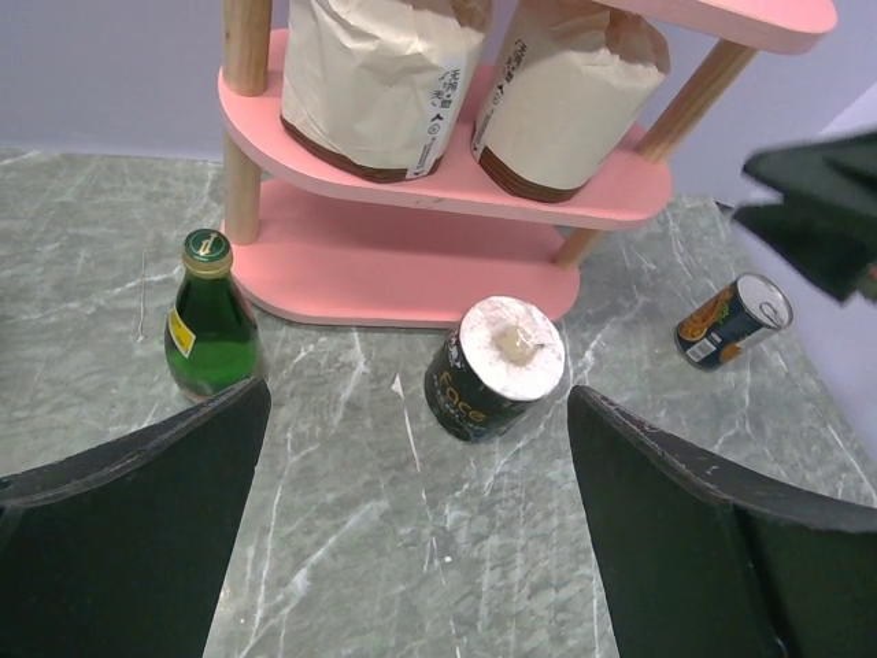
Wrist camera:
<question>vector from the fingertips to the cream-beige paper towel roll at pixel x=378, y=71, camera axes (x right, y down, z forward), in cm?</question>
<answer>(-2.6, -16.3, 14.8)</answer>
